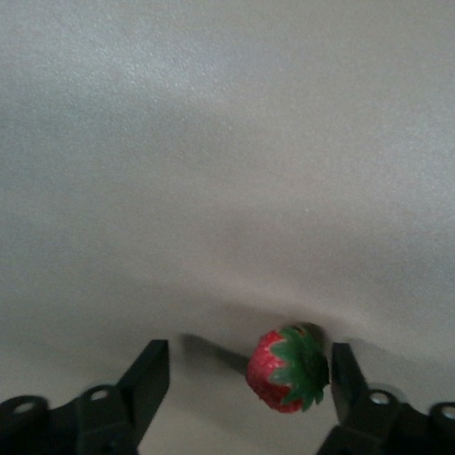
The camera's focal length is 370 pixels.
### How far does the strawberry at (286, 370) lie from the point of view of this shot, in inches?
The camera is 5.3 inches from the strawberry at (286, 370).

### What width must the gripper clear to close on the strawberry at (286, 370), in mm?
Around 33 millimeters, I'd say.

